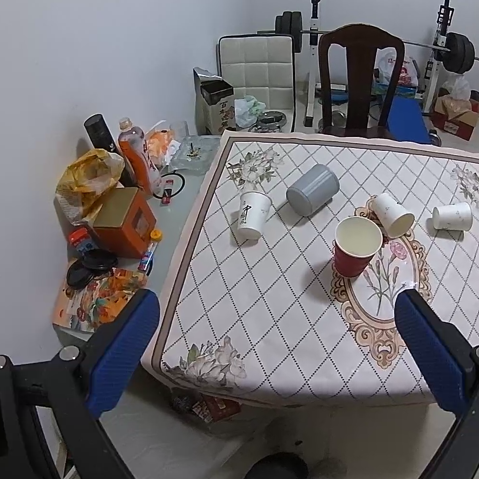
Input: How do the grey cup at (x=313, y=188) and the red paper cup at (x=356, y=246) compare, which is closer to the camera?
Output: Pretty sure it's the red paper cup.
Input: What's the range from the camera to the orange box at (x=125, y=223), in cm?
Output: 55.1 centimetres.
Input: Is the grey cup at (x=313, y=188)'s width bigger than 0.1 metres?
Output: No
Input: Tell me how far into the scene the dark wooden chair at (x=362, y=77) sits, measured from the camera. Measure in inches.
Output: Roughly 50.3 inches.
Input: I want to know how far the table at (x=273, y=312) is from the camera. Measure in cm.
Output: Approximately 53.1 centimetres.
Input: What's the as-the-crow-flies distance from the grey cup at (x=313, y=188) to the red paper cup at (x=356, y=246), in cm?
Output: Best guess: 18.4 centimetres.
